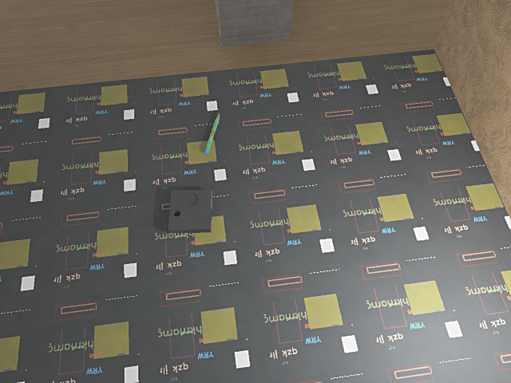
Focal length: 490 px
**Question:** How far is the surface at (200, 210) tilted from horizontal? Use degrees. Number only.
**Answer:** 0

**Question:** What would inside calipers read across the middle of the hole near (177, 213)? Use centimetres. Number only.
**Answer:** 1.4

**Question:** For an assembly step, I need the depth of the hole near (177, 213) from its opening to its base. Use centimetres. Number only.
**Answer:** 1.4

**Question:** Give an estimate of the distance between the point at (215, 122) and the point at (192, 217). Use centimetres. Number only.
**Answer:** 26.0

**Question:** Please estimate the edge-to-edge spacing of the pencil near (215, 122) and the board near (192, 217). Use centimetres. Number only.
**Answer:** 10.3

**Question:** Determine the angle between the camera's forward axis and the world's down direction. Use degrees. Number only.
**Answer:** 30

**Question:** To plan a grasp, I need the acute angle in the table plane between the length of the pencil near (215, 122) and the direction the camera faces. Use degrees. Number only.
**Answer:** 12

